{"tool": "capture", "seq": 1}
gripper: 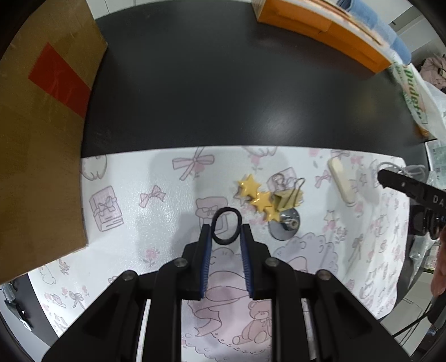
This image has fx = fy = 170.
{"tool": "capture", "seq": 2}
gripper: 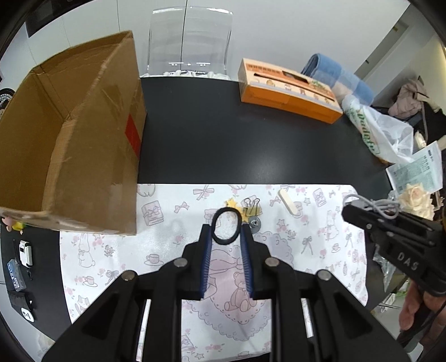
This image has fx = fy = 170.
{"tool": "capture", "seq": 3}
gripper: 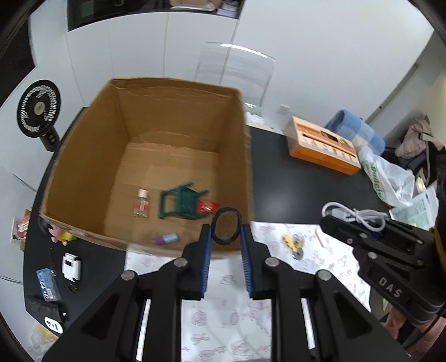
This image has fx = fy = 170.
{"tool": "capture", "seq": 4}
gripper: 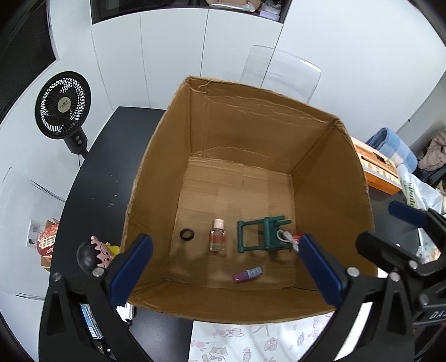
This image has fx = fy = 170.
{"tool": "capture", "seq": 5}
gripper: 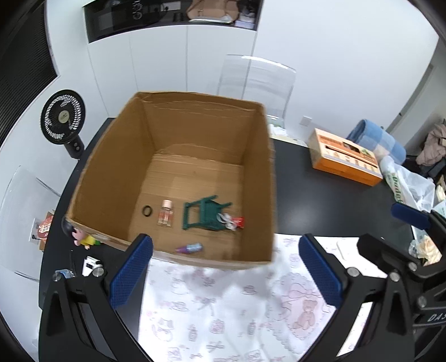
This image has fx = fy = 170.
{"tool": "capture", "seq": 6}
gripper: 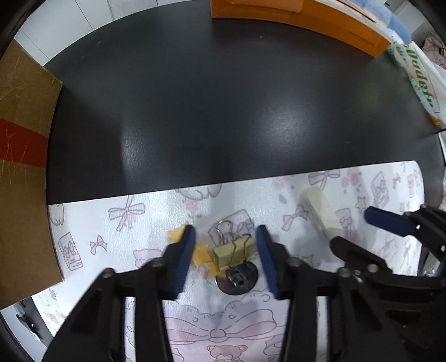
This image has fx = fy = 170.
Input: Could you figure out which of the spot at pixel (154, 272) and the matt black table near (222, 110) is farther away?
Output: matt black table near (222, 110)
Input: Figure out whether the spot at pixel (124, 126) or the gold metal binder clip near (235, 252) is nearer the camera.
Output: gold metal binder clip near (235, 252)
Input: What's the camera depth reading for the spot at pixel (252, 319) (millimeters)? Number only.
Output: 131
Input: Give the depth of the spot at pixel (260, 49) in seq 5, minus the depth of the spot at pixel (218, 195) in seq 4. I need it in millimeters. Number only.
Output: 479
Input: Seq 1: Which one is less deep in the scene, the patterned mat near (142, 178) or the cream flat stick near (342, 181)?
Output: patterned mat
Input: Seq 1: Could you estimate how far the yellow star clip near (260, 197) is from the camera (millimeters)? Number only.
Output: 162
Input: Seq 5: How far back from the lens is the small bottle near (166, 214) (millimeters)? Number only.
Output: 382
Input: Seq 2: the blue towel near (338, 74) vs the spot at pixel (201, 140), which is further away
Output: blue towel near (338, 74)
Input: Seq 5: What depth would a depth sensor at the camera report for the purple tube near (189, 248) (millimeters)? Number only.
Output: 343
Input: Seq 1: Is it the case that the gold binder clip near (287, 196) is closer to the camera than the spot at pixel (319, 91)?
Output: yes
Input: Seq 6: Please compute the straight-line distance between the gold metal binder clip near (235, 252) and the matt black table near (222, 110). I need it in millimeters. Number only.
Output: 122
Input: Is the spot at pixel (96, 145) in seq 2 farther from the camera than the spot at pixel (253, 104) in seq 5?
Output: no
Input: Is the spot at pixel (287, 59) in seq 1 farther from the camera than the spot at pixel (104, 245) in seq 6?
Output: yes
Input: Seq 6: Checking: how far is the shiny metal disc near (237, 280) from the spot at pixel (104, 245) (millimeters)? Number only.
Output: 131
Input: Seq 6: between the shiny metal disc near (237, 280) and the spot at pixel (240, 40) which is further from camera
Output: spot at pixel (240, 40)
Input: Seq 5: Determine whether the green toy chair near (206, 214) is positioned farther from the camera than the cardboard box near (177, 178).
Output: no
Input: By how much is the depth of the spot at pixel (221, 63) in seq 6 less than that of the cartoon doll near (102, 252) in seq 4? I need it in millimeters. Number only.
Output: 60
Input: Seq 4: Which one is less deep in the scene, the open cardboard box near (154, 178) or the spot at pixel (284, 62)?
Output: open cardboard box near (154, 178)
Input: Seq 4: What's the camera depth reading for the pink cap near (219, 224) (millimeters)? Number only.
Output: 323
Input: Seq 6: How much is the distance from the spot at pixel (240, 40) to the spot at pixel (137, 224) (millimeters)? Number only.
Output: 238
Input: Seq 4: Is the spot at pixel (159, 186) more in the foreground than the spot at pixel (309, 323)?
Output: yes
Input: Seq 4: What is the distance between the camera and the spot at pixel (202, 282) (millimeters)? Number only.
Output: 287
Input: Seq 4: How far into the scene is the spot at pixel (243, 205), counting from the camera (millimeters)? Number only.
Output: 370
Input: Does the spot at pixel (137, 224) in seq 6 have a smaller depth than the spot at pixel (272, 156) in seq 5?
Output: yes
